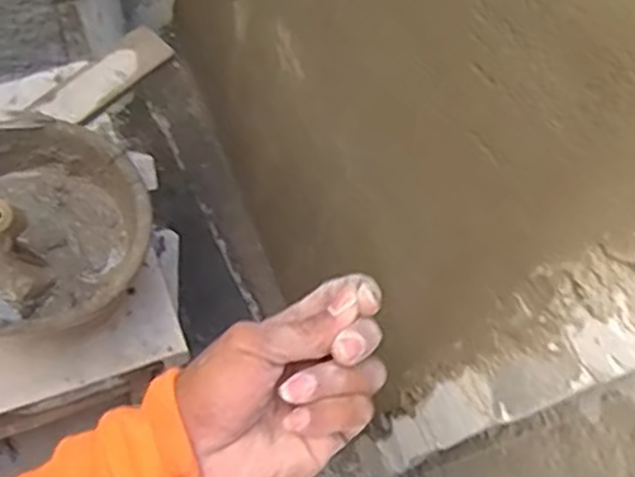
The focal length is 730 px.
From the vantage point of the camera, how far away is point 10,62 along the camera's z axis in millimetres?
1564

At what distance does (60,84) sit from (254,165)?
38.5 cm

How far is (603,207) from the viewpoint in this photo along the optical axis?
1.890ft

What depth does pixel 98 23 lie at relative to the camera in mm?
1429

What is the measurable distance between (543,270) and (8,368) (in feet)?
2.158

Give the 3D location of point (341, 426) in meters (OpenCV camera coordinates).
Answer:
(0.011, 0.090, 0.351)

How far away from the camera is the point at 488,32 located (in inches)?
24.83

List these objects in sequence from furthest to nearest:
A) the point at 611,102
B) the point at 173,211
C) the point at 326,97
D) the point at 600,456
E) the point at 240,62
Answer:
the point at 173,211
the point at 240,62
the point at 326,97
the point at 600,456
the point at 611,102

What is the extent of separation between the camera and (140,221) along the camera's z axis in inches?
31.57

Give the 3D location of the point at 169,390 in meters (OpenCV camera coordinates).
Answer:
(-0.072, 0.074, 0.347)

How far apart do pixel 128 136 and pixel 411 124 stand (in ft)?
3.178

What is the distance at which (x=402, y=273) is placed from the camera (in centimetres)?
100.8

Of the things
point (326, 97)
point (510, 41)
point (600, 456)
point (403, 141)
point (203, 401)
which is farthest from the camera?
point (326, 97)

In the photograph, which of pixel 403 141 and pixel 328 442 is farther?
pixel 403 141

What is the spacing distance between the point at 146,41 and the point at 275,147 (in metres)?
0.286

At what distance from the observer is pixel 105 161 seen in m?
0.831

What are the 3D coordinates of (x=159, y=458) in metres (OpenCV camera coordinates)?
(-0.074, 0.104, 0.334)

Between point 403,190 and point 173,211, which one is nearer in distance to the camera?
point 403,190

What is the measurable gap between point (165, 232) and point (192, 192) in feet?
2.040

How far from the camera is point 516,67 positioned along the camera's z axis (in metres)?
0.620

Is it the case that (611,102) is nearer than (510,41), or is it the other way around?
(611,102)

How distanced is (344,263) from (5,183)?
0.482 metres

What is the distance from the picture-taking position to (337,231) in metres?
1.058
